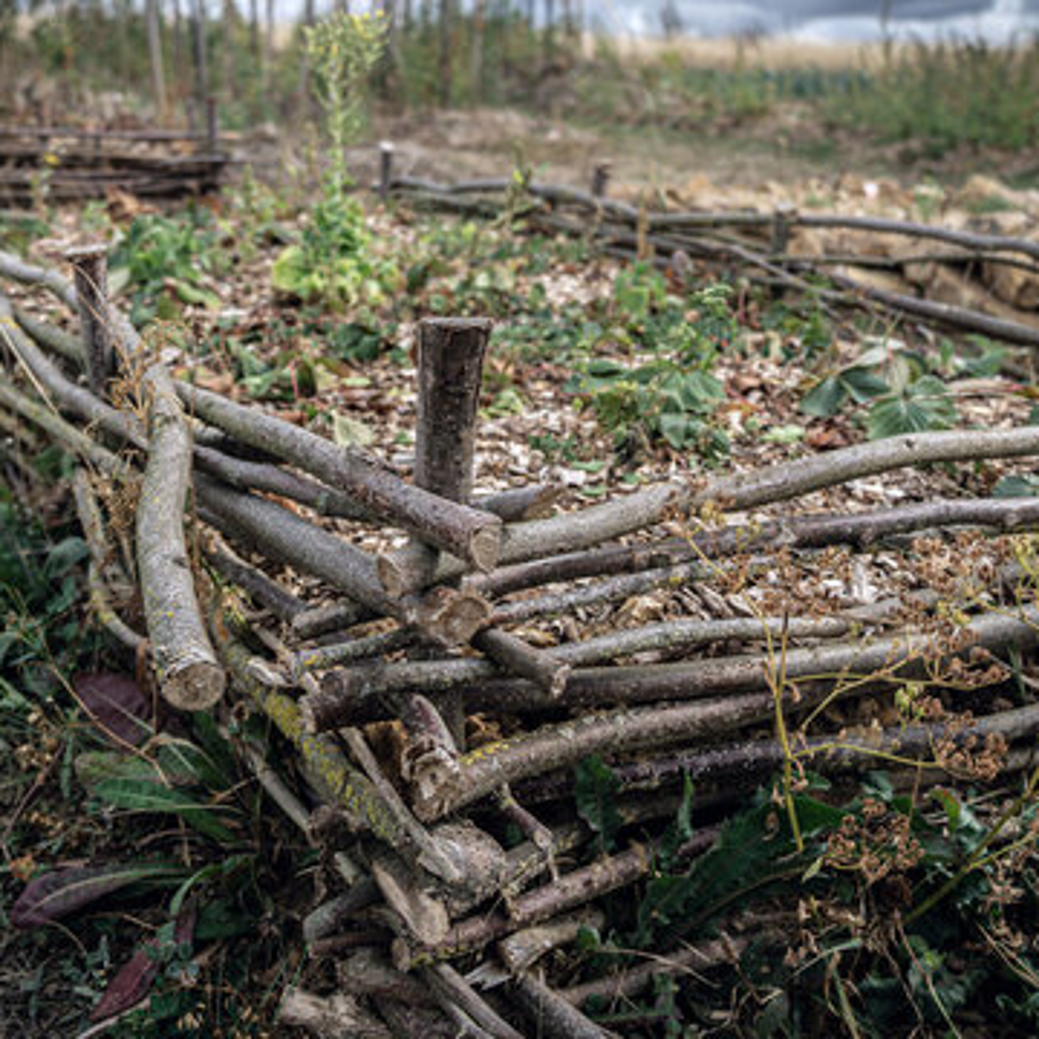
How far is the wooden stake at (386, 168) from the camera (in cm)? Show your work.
Opposite edges: (386, 141), (385, 196)
Real span ≈ 35.9 cm
Apparent span = sqrt((386 - 385)^2 + (196 - 141)^2) = 55 px
Focal length ≈ 1010 px
Depth = focal length * real span / apparent span = 1010 * 35.9 / 55 = 659.3 cm
